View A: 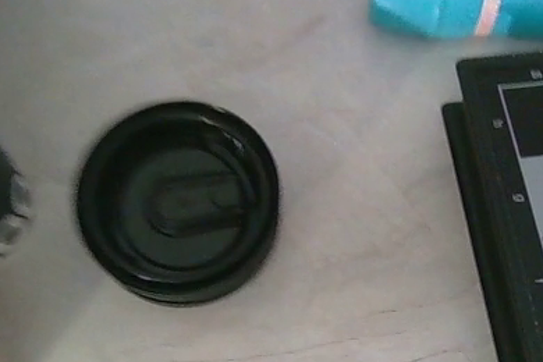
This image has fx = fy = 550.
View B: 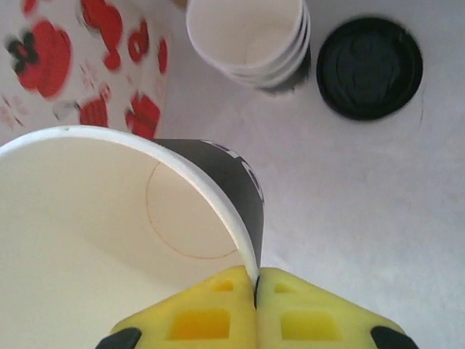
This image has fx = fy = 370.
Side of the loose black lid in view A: left.
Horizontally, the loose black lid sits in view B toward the right.
